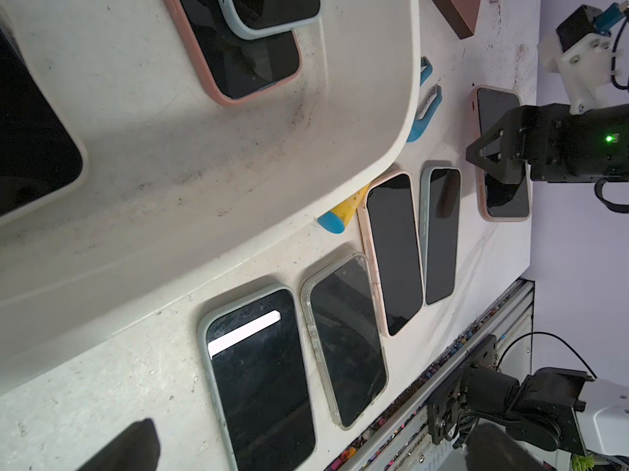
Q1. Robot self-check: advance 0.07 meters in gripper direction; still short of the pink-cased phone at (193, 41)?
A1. yes

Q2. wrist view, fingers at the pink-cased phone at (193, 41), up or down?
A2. up

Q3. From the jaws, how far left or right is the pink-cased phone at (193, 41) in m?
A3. left by 0.069 meters

